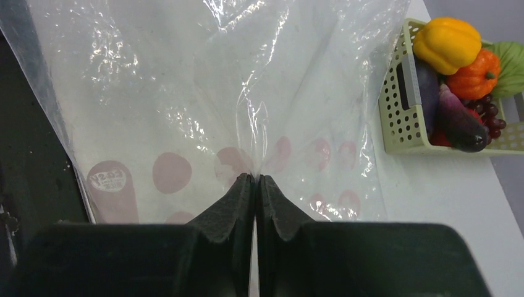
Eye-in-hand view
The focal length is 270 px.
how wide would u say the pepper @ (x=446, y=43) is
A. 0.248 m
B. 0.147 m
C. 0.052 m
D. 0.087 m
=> D. 0.087 m
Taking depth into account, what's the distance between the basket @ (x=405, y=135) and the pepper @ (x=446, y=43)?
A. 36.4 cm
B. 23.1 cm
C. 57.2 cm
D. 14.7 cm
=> D. 14.7 cm
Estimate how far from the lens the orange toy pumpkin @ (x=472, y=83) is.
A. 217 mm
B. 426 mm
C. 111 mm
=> B. 426 mm
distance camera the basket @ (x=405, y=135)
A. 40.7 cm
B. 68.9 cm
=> A. 40.7 cm
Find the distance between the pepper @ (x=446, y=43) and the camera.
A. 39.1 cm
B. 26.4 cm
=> A. 39.1 cm
